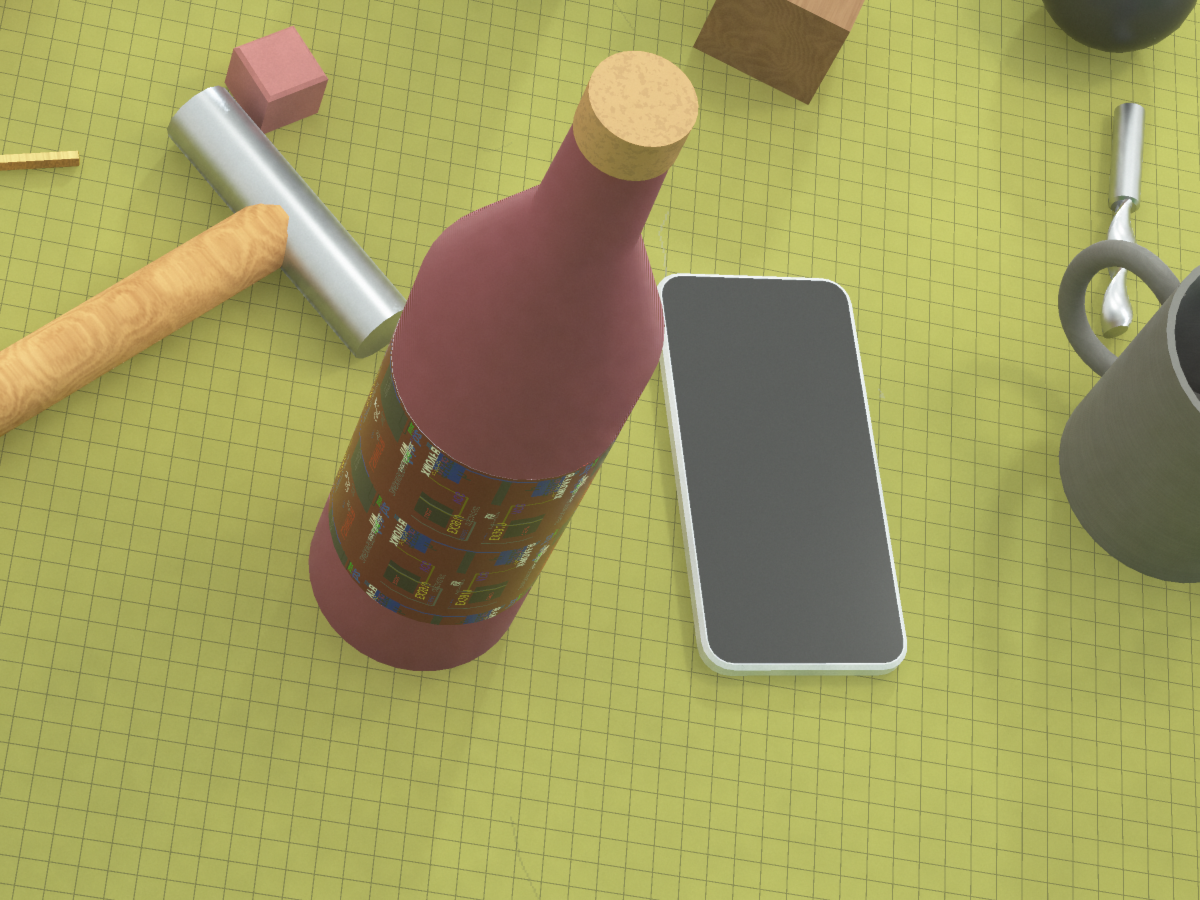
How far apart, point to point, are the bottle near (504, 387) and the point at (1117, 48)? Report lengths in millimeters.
A straight line from the bottle near (504, 387) to the point at (1117, 48) would be 440 mm long.
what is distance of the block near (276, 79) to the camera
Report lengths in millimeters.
From where the picture was taken, the block near (276, 79) is about 1099 mm away.
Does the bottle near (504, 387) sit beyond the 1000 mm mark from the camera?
no
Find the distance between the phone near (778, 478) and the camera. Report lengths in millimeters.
In camera coordinates, the phone near (778, 478) has a depth of 1097 mm.
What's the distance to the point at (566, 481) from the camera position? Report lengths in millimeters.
The point at (566, 481) lies at roughly 918 mm from the camera.
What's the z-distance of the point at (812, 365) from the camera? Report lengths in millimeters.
The estimated depth of the point at (812, 365) from the camera is 1123 mm.
